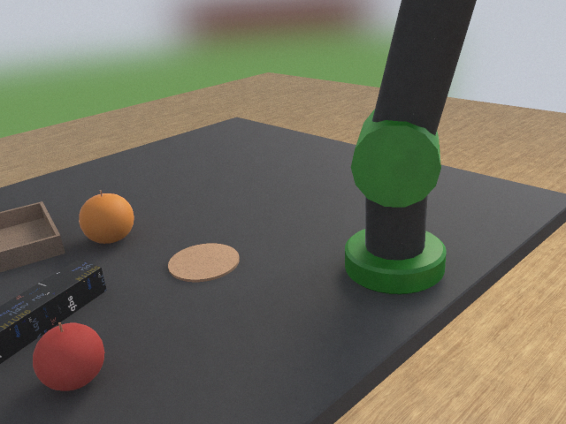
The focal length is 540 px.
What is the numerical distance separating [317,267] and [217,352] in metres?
0.204

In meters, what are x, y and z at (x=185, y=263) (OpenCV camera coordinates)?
(-0.137, 0.072, 0.755)

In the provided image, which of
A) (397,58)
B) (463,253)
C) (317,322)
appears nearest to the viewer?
(397,58)

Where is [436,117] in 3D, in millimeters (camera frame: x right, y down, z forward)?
(170, -105, 597)

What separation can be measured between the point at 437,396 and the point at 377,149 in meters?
1.383

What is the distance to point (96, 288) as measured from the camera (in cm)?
69.6

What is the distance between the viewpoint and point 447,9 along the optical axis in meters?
0.535

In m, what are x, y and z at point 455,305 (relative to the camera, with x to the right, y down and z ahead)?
(0.207, 0.112, 0.647)

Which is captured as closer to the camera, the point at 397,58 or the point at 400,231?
the point at 397,58

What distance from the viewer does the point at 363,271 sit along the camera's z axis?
0.666 metres

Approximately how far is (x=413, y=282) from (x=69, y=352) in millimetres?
388

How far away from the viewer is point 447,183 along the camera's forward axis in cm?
96.1

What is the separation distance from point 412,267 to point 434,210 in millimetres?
242

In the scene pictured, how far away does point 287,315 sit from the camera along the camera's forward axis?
2.088 feet

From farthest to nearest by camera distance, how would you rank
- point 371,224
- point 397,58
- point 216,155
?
point 216,155 > point 371,224 > point 397,58

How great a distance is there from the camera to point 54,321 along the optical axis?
0.645 meters

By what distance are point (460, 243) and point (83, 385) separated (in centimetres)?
52.0

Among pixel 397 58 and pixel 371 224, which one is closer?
pixel 397 58

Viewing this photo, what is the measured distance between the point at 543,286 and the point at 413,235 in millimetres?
1871

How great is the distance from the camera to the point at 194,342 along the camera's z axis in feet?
1.979

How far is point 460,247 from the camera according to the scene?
753 mm

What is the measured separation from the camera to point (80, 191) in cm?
104.2
